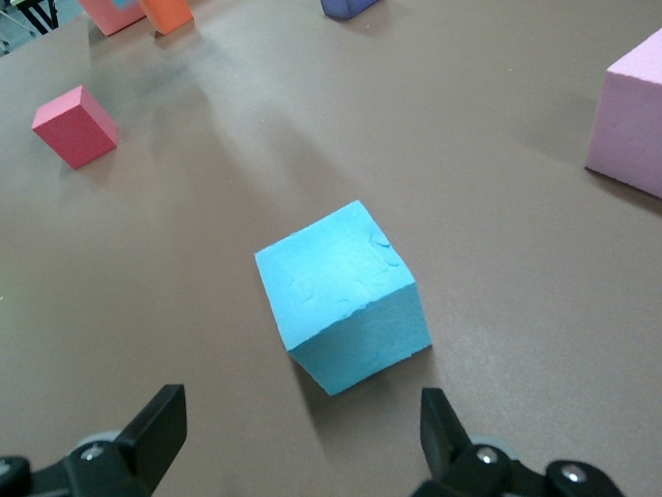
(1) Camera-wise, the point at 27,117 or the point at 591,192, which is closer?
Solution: point at 591,192
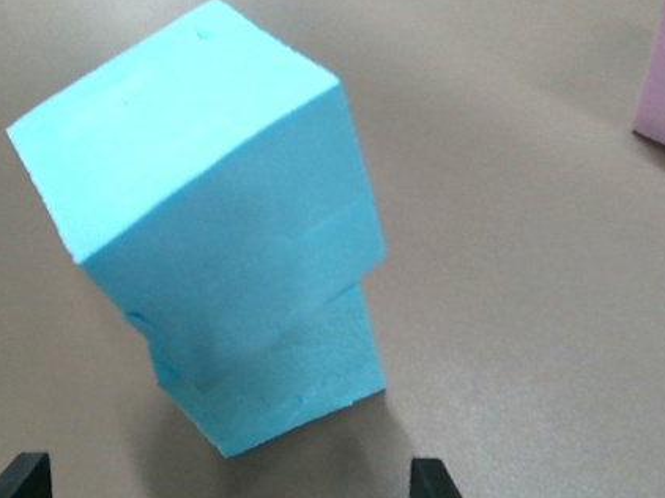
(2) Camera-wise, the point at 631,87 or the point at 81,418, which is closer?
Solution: point at 81,418
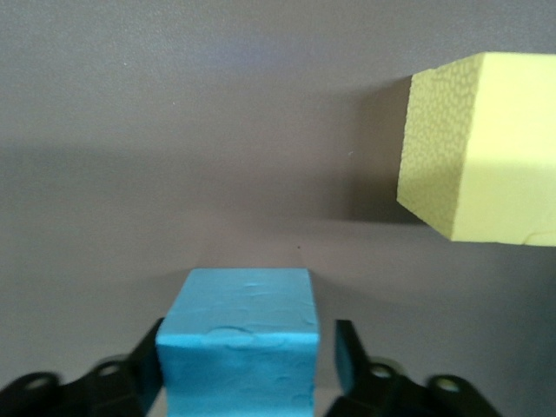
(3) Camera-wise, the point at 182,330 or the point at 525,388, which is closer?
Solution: point at 182,330
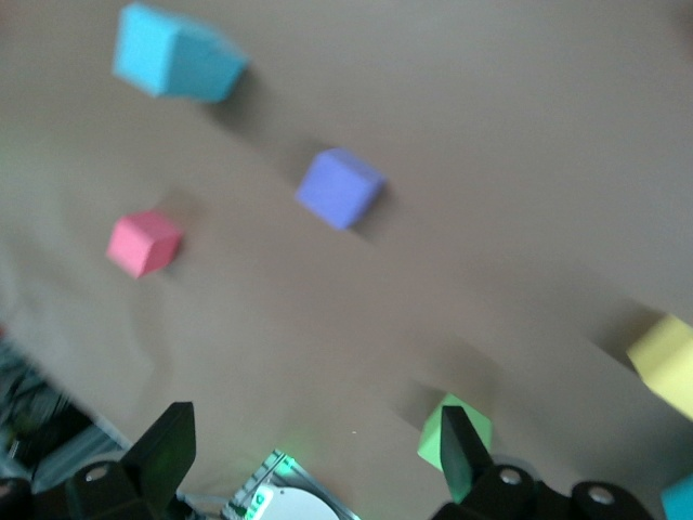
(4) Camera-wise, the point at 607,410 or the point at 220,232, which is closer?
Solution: point at 607,410
